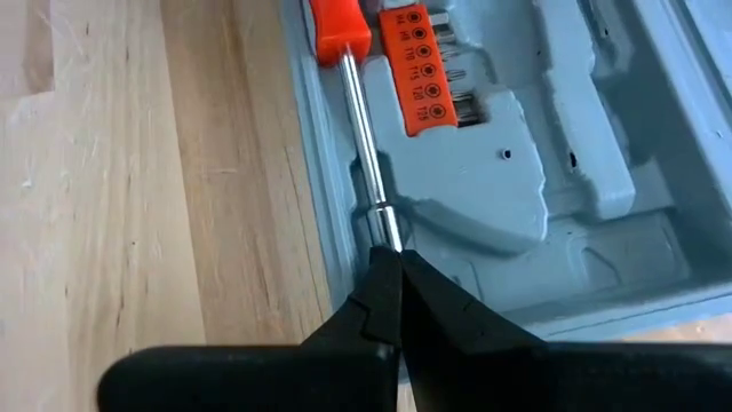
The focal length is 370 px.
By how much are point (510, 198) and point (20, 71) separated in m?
0.157

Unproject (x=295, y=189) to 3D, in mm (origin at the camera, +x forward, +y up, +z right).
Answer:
(113, 5, -21)

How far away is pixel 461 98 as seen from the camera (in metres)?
0.118

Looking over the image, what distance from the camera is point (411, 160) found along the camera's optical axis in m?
0.107

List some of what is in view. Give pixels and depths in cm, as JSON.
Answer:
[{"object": "shaft", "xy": [360, 127], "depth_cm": 10.8}]

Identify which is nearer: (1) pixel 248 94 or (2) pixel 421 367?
(2) pixel 421 367

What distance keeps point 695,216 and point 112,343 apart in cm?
17.0

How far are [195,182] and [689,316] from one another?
14.3cm

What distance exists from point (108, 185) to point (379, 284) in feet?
0.300

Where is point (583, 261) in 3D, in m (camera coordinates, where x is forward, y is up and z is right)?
(0.108, -0.016, 0.064)

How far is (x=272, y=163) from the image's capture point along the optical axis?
0.115 metres

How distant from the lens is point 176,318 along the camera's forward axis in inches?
4.14

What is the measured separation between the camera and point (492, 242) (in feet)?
0.340

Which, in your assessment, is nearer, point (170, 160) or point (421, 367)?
point (421, 367)

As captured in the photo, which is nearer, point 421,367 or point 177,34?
point 421,367

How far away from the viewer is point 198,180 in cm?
11.3

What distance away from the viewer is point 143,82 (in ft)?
0.394

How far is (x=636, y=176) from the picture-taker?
0.112m
